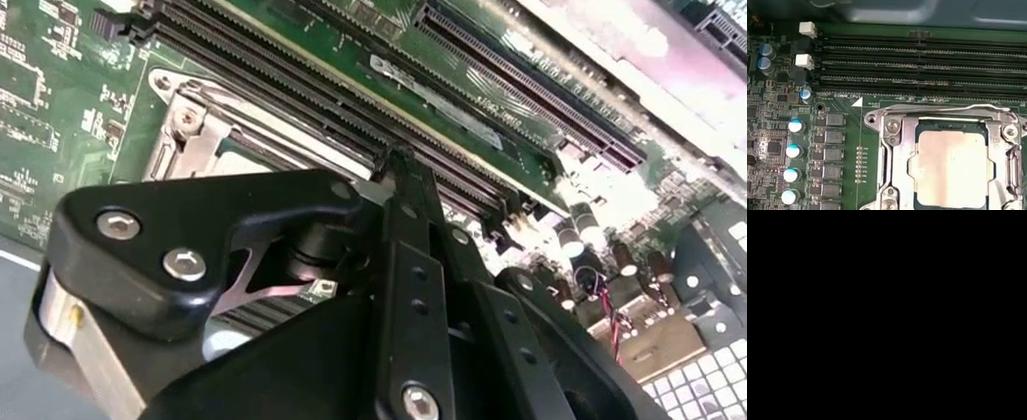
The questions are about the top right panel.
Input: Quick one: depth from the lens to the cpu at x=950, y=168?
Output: ~6.8in
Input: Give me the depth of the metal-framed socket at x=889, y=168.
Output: ~6.9in
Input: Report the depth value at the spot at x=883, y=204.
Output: ~6.6in
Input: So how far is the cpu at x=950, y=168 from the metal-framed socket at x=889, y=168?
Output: ~1.4in
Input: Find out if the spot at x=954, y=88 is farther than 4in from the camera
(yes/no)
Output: yes
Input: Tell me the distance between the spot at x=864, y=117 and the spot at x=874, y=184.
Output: ~1.6in
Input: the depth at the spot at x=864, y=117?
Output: ~7.3in
